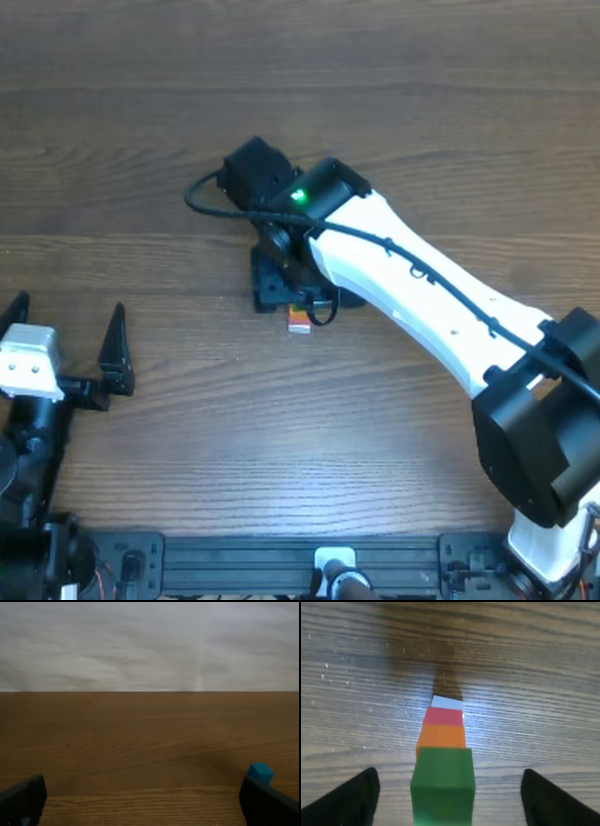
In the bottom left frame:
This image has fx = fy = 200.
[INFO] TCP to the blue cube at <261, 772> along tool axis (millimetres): 186
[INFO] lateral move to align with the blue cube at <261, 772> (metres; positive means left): -0.182
